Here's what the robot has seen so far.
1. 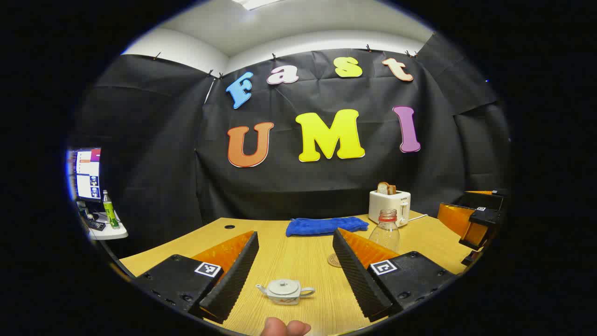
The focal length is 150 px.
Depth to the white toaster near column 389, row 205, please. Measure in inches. The camera is 18.4 inches from the white toaster near column 389, row 205.
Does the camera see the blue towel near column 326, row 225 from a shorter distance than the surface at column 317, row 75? yes
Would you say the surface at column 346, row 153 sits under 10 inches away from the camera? no
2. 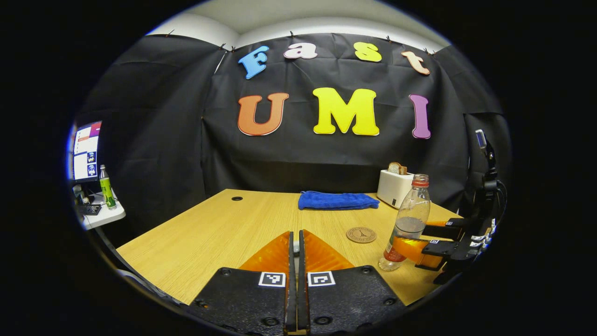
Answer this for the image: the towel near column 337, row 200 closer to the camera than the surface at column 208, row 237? no
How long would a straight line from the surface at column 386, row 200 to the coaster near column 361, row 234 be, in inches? Roughly 12.2 inches.
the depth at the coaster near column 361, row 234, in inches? Roughly 13.8 inches from the viewpoint.
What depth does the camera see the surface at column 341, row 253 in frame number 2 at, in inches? 11.0 inches from the camera.
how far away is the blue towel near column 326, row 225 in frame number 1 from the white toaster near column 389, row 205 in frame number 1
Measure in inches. Estimated: 10.6 inches.
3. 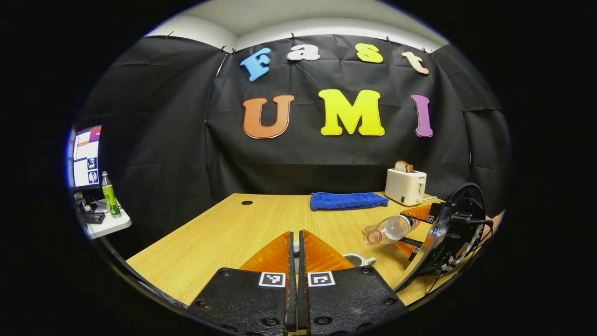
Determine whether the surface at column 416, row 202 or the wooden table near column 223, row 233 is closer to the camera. Looks like the wooden table near column 223, row 233.
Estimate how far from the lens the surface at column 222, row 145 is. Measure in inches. Maybe 30.7 inches.
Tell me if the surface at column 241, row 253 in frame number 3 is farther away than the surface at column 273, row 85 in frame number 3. no
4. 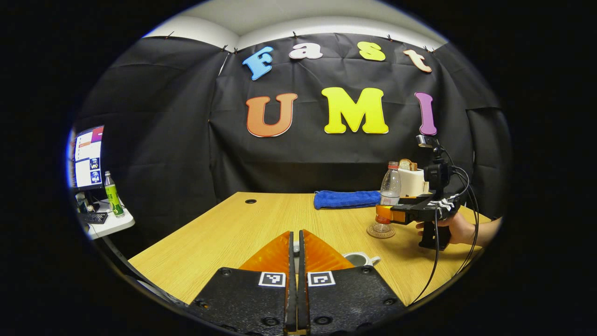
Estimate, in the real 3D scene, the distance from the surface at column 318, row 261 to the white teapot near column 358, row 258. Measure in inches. They're about 6.8 inches apart.
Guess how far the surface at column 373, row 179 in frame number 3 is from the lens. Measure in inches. Somewhere near 27.1 inches.
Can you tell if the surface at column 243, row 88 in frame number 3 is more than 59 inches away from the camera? no
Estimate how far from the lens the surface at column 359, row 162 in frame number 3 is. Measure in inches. About 26.8 inches from the camera.
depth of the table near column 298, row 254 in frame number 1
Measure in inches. It's about 15.4 inches away.
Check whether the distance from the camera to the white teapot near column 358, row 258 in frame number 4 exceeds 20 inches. no
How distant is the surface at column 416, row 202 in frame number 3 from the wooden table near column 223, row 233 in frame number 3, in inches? It's about 28.7 inches.
